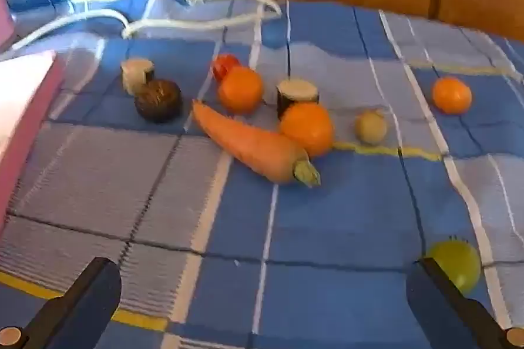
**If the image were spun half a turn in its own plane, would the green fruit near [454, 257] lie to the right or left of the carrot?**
left

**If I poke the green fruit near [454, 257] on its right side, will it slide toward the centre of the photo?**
yes

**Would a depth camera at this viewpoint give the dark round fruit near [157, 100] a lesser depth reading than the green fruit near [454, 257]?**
no

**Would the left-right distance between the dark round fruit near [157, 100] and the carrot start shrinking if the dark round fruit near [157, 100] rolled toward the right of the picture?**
yes

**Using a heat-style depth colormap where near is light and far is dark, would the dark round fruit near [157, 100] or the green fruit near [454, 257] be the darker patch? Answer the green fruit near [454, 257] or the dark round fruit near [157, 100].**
the dark round fruit

